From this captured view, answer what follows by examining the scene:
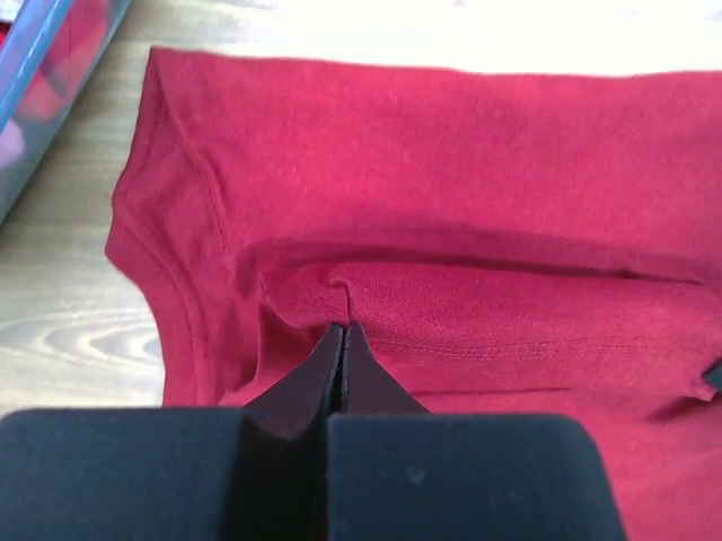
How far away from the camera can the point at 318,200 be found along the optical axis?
198 millimetres

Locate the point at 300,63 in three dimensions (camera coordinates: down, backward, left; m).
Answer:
(-0.091, -0.188, 0.027)

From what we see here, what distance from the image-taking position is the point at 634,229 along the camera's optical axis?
200 mm

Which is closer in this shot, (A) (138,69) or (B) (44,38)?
(B) (44,38)

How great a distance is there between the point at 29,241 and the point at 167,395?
0.100m

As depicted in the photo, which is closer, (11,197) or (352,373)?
(352,373)

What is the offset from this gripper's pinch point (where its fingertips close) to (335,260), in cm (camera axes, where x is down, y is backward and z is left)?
(-2.6, -5.3, 0.7)

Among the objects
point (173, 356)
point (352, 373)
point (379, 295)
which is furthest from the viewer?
point (173, 356)

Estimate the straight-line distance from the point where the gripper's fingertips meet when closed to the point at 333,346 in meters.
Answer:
0.032

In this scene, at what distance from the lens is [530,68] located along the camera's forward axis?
188mm

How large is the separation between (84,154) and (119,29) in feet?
0.187

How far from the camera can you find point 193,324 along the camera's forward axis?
212 mm

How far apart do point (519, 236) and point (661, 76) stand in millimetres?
89

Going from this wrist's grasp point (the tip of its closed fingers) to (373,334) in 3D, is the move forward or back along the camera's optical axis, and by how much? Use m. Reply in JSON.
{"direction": "forward", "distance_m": 0.020}

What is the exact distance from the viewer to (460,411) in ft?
0.700

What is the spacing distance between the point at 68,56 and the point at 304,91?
0.091 m

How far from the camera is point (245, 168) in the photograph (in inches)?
7.65

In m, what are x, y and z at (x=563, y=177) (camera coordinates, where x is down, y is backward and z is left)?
(-0.044, -0.196, -0.089)

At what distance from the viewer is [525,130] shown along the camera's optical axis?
19.2cm

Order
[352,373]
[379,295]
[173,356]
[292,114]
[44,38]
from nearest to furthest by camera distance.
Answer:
[352,373], [44,38], [379,295], [292,114], [173,356]

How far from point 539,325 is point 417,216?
7.0cm

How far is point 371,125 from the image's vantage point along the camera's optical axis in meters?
0.192

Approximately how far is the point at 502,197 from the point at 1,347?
262 mm

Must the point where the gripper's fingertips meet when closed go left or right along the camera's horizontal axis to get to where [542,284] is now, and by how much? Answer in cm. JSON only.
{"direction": "right", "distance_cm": 8.2}

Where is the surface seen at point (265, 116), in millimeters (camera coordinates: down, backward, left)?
(-69, -190, 42)

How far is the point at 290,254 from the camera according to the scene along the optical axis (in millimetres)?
202

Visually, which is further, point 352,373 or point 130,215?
point 130,215
